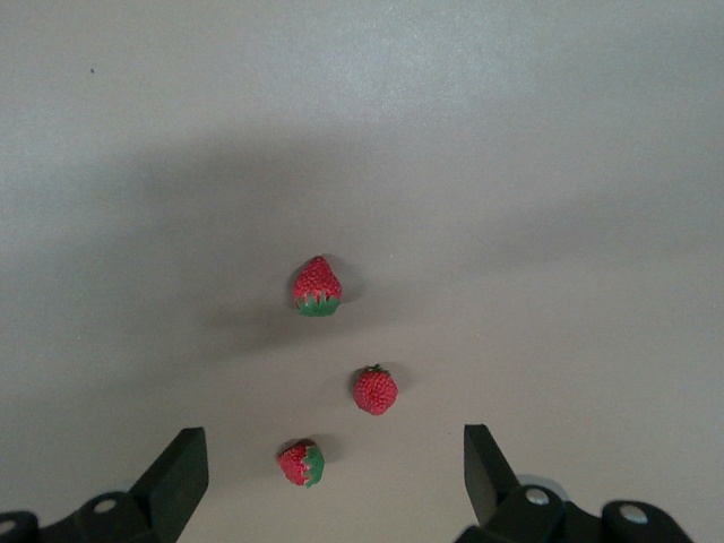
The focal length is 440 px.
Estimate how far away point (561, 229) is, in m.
0.309
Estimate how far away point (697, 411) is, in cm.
38.0
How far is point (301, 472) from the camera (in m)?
0.339
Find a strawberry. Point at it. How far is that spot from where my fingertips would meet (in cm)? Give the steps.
Where the fingertips would meet: pixel (336, 432), depth: about 16.4 cm
Strawberry: pixel (318, 289), depth: about 29.3 cm
Ahead = object depth - fingertip depth = 29.3 - 16.4 = 12.9 cm
Right of the fingertips: about -2.0 cm
Down from the fingertips: about -4.9 cm
Straight-line distance = sqrt(ahead^2 + right^2 + down^2) = sqrt(12.9^2 + (-2.0)^2 + (-4.9)^2) = 13.9 cm
